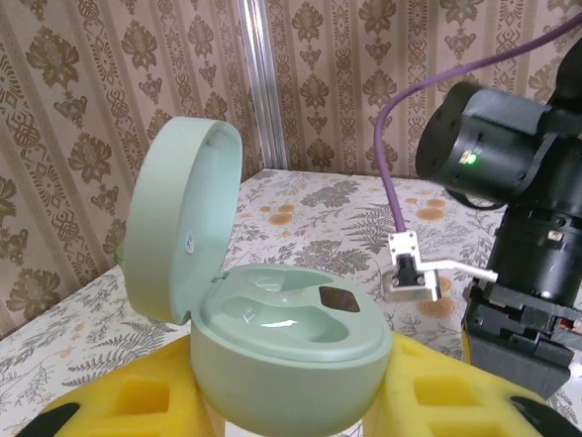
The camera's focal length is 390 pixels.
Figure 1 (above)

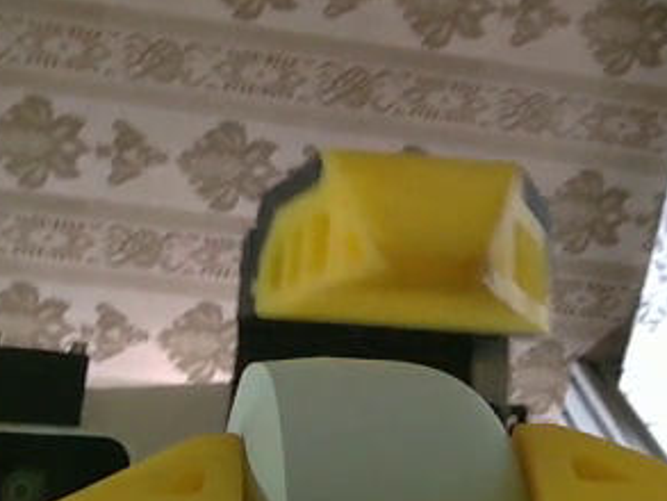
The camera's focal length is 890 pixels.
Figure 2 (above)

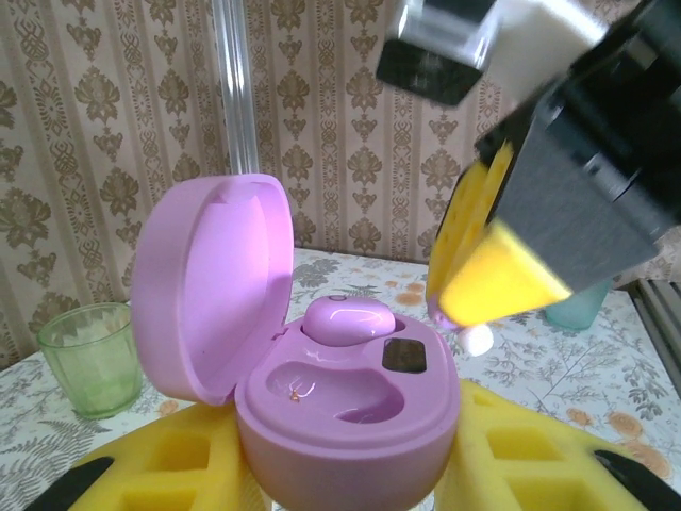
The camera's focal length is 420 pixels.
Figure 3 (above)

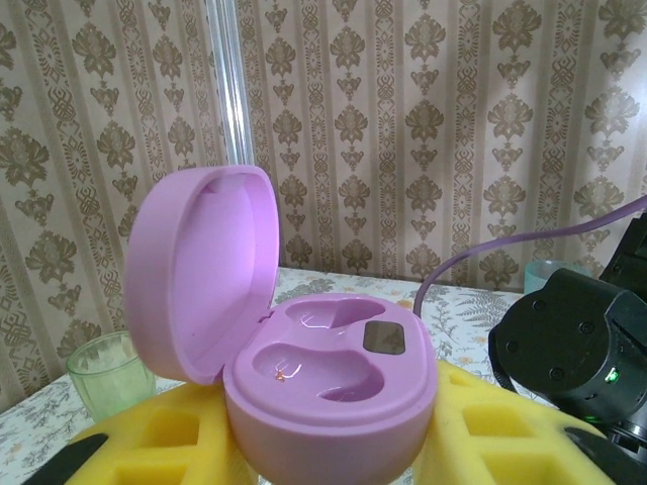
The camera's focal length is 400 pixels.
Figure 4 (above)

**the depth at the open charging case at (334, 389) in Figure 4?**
80 millimeters or so.

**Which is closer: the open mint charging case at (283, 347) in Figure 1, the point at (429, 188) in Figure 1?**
the open mint charging case at (283, 347) in Figure 1

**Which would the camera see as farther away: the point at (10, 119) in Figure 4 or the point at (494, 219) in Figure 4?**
I think the point at (494, 219) in Figure 4.

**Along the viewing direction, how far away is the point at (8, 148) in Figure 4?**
The point at (8, 148) in Figure 4 sits about 482 millimeters away.

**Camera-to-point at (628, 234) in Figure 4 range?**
Maybe 262 millimeters.

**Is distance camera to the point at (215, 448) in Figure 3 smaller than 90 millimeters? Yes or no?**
Yes

